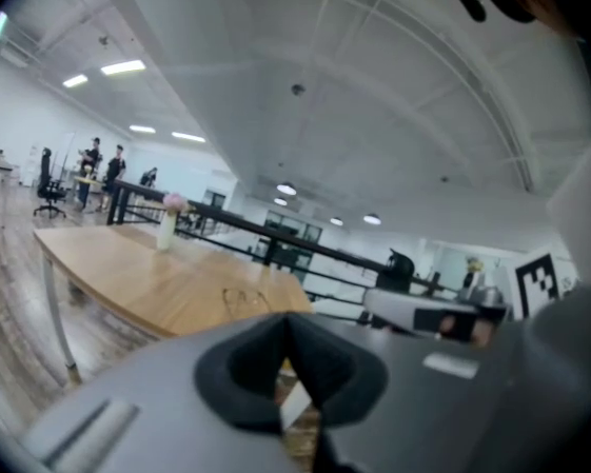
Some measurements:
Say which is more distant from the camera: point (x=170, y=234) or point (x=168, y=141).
point (x=168, y=141)

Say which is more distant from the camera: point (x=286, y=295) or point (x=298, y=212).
point (x=298, y=212)

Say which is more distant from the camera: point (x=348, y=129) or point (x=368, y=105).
point (x=348, y=129)

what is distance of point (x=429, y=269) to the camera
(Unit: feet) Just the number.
14.1

